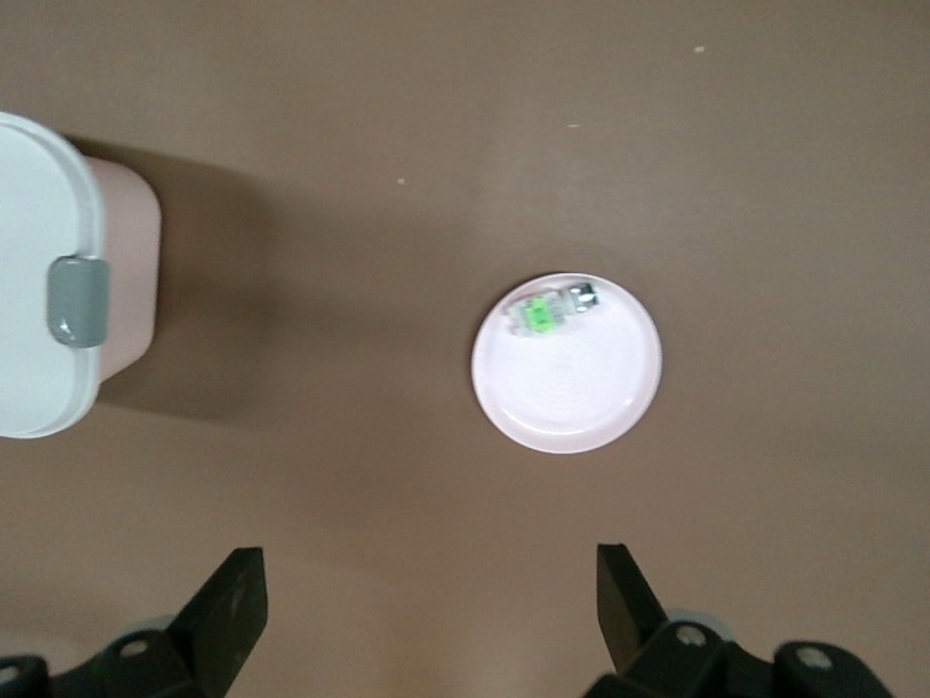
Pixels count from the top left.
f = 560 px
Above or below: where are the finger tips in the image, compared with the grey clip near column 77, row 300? The finger tips appear below the grey clip near column 77, row 300 in the image.
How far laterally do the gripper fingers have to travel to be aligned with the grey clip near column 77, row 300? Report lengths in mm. Roughly 267 millimeters to the left.
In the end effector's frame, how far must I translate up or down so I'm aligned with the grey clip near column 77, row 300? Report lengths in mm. Go 68 millimeters up.
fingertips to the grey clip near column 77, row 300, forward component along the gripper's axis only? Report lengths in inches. Something like 9.8 inches.
